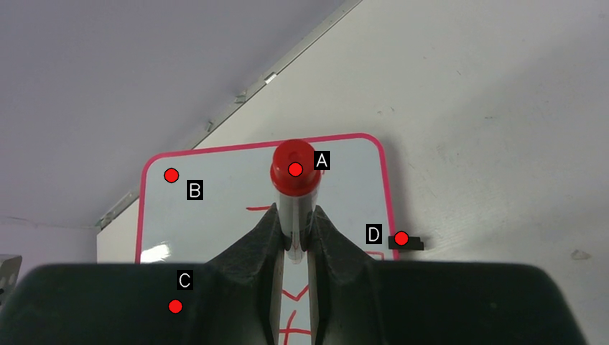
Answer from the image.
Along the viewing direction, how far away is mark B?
355 millimeters
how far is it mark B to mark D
259 millimeters
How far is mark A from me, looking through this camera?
79 millimeters
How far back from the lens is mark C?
31 millimeters
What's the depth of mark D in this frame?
307 millimeters
